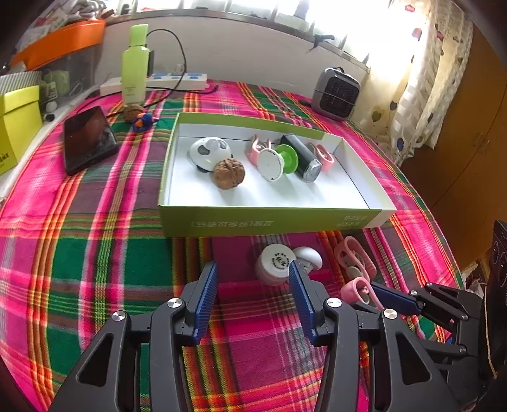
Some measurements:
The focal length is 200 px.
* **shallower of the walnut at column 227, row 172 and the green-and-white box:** The walnut.
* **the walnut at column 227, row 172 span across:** 0.029m.
